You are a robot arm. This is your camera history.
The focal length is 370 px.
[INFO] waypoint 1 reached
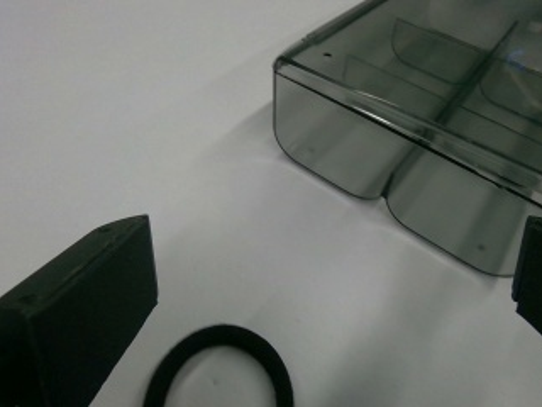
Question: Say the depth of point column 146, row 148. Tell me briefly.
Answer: Close to 18.7 centimetres.

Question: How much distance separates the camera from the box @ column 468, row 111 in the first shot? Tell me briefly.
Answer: 20.5 centimetres.

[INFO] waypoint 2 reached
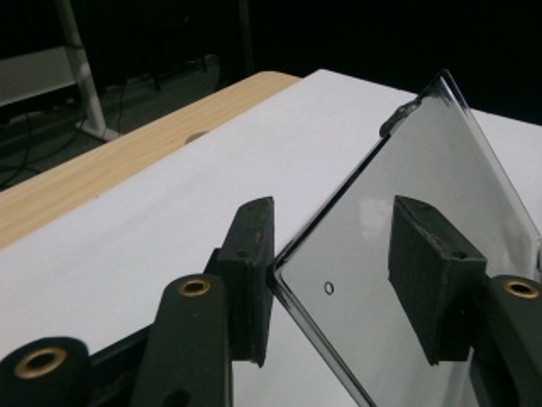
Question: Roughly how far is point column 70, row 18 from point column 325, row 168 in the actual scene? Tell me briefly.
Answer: roughly 143.9 centimetres

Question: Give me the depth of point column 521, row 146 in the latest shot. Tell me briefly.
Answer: About 39.5 centimetres from the camera.

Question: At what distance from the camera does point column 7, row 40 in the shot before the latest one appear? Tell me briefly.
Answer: About 24.4 centimetres.

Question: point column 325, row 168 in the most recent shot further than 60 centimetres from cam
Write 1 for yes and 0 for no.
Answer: 0

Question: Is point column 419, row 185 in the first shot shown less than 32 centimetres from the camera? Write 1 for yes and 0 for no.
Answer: 1

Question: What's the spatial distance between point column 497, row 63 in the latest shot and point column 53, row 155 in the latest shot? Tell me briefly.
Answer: Straight line: 159.9 centimetres.

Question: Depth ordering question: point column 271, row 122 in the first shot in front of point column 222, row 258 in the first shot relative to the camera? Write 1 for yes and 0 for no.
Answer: 0

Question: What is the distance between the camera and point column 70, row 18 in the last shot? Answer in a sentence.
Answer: I'd estimate 138.4 centimetres.

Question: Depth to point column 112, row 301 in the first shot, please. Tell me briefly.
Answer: Looks like 7.5 centimetres.

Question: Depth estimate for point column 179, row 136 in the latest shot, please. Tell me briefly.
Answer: Approximately 43.4 centimetres.

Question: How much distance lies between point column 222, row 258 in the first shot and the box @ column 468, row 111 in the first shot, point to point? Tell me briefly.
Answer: Around 16.4 centimetres.

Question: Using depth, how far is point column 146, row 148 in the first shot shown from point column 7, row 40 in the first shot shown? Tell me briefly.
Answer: Somewhere around 14.1 centimetres.

